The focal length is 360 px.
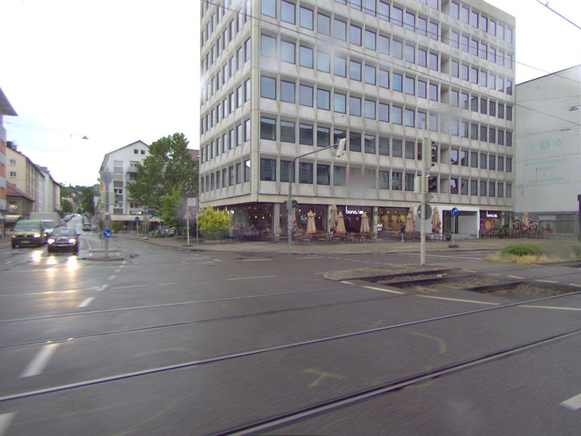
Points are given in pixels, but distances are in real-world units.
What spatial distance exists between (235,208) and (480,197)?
30974mm

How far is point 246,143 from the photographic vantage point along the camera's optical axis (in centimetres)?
3012

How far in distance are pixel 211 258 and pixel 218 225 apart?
14.4m

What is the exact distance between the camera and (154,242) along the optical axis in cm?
2877

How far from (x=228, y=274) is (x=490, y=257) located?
38.9 feet

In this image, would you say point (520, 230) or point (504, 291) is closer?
point (504, 291)

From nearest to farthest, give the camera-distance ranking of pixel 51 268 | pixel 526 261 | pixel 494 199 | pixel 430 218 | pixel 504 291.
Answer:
pixel 504 291
pixel 51 268
pixel 526 261
pixel 430 218
pixel 494 199

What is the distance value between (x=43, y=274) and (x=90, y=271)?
3.77 ft

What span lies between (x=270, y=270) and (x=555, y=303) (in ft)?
23.0

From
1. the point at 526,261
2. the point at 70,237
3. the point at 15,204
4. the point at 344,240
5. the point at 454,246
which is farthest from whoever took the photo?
the point at 15,204

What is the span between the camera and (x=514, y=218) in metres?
48.1

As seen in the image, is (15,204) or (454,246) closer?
(454,246)

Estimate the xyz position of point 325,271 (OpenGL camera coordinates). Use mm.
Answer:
(973, -1444, -9976)

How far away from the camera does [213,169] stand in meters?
37.6

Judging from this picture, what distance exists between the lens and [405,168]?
125ft

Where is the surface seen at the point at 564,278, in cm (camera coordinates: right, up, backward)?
(687, -145, -896)

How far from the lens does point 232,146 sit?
3265 centimetres

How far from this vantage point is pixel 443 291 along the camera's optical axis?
734 cm

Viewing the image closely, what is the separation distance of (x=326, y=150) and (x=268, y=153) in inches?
236

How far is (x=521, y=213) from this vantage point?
1661 inches

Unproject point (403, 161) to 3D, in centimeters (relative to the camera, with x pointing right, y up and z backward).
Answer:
(1186, 572, -3773)

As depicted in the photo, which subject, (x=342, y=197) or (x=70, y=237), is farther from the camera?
(x=342, y=197)

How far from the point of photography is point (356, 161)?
1364 inches
